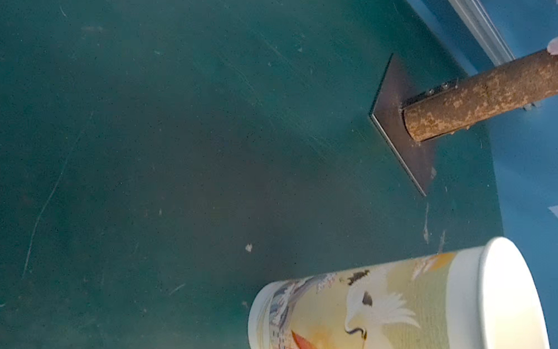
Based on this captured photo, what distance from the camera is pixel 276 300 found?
10.34 inches

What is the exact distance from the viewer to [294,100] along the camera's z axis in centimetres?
34.7

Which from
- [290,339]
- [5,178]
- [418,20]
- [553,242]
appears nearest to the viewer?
[5,178]

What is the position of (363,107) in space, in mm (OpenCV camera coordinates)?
(98, -73, 424)

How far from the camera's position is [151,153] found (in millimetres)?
245

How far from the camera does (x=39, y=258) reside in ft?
0.65

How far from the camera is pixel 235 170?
0.946 ft

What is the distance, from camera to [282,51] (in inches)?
13.69

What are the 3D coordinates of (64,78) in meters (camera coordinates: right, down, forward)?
(-0.123, -0.053, 0.217)

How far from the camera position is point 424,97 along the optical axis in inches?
18.44

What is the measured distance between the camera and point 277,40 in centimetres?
34.6

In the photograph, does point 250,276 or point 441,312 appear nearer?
point 441,312

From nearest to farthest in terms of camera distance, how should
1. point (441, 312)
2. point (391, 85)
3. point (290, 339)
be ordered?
point (441, 312) → point (290, 339) → point (391, 85)

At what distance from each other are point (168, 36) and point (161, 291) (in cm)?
16.2

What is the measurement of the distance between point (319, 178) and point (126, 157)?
178 mm

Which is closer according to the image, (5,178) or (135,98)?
(5,178)

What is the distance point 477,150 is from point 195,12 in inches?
22.33

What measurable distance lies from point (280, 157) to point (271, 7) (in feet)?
0.46

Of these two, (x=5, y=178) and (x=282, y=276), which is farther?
(x=282, y=276)

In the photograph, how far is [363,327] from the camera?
20.1cm

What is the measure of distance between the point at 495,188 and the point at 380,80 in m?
0.37

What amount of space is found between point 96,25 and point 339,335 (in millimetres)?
226

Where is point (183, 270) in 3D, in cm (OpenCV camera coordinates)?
(-6.0, 5.6, 24.8)
